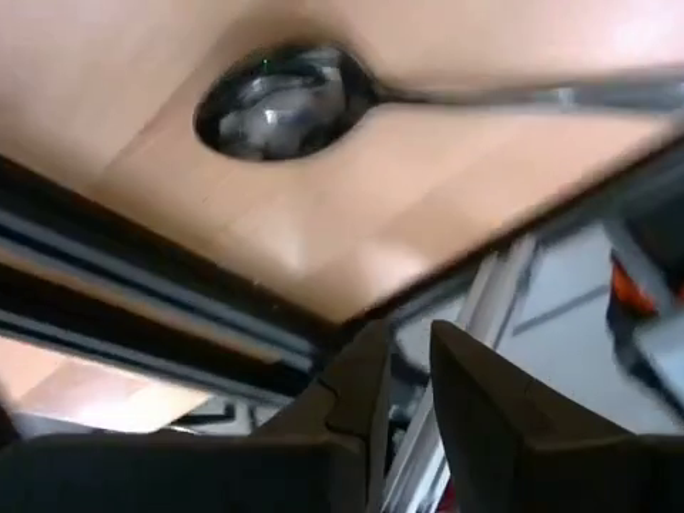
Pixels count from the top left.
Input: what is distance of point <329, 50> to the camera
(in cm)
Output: 14.7 cm
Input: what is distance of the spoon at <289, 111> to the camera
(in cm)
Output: 16.2 cm
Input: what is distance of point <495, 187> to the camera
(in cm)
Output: 21.2 cm
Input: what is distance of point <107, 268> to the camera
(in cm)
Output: 19.6 cm
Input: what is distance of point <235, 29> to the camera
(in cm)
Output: 14.0 cm
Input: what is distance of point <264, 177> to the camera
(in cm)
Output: 18.8 cm
